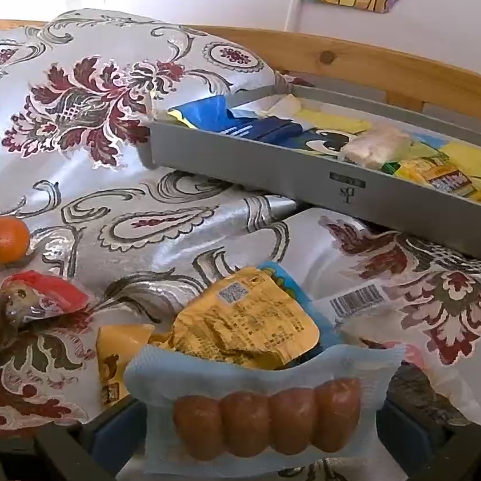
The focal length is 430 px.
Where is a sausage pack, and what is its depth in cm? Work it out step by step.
Position in the image: (217, 419)
Edges: (147, 411), (376, 411)
Apparent size = 376 − 147 = 229 px
Physical size ≈ 6.7 cm
Depth = focal length × physical size / apparent size = 430 × 6.7 / 229 = 12.6 cm
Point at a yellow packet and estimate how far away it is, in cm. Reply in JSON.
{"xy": [243, 320], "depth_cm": 20.0}
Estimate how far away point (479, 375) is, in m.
0.177
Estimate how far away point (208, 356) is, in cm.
18.6
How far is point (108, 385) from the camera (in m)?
0.175
